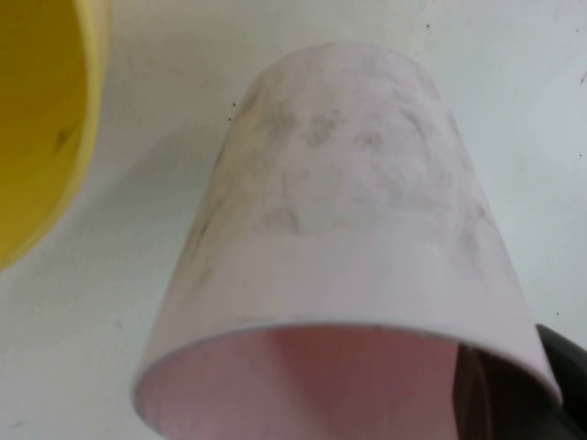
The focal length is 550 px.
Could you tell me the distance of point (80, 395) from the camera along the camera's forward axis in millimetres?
234

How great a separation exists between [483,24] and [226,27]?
8.5cm

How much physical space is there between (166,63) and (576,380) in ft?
0.47

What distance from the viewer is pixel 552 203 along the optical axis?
0.22 m

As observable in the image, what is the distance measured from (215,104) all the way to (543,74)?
0.11m

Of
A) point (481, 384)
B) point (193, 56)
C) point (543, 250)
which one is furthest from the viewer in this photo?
point (543, 250)

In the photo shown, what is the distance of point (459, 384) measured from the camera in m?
0.11

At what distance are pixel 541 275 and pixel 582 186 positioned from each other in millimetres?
40

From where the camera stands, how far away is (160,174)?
194 mm

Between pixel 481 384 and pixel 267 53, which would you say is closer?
pixel 481 384

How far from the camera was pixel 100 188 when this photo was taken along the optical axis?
19.3cm

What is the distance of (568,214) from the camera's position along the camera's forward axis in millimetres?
220

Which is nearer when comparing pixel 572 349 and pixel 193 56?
pixel 572 349

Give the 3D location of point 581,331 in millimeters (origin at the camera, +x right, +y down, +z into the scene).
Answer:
(130, 46, 249)

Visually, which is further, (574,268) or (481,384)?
(574,268)

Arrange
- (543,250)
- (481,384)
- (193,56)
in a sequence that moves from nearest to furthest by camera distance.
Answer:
(481,384)
(193,56)
(543,250)

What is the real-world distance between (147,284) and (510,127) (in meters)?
0.15

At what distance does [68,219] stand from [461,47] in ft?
0.48

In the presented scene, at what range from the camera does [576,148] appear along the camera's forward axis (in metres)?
0.21

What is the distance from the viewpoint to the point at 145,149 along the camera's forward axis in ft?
0.62

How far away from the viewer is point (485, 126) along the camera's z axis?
0.660 feet

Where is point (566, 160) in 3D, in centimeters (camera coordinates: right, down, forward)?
(10.3, -2.5, 20.9)

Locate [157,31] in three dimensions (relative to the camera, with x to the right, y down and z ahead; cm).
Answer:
(-4.1, -6.1, 17.3)
